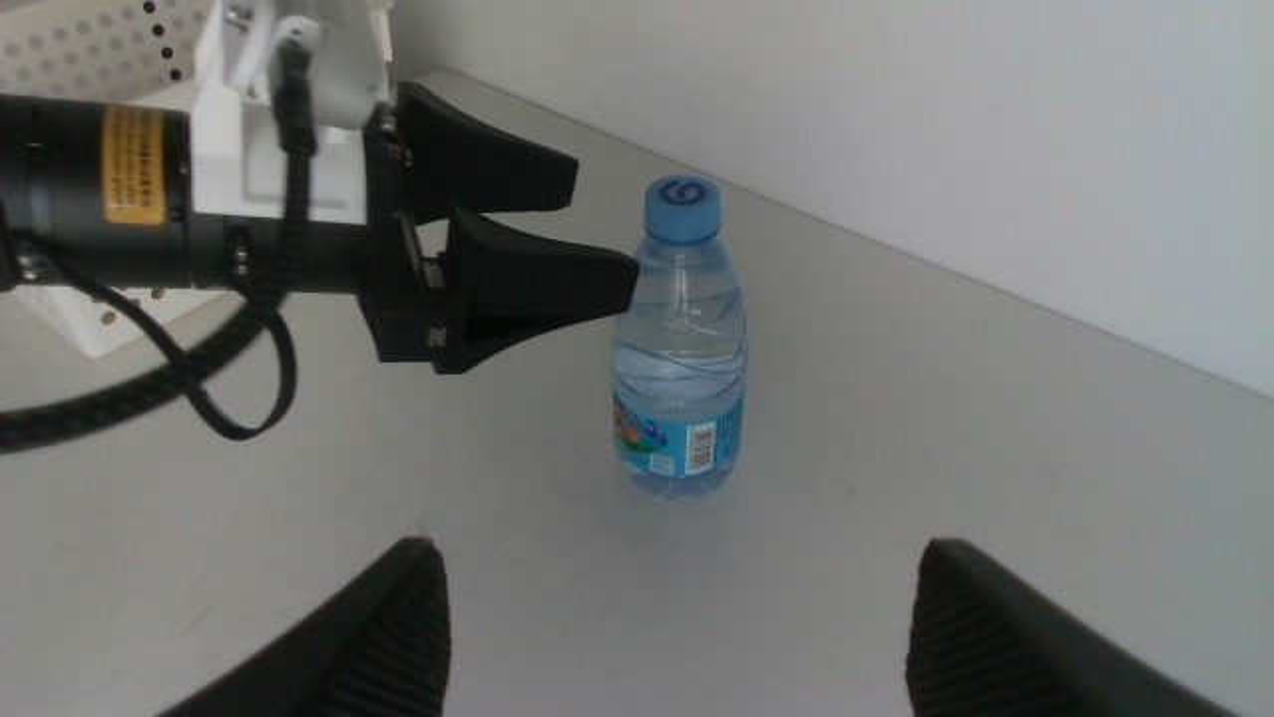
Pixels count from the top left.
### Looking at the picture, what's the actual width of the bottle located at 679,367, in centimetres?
5.8 centimetres, roughly.

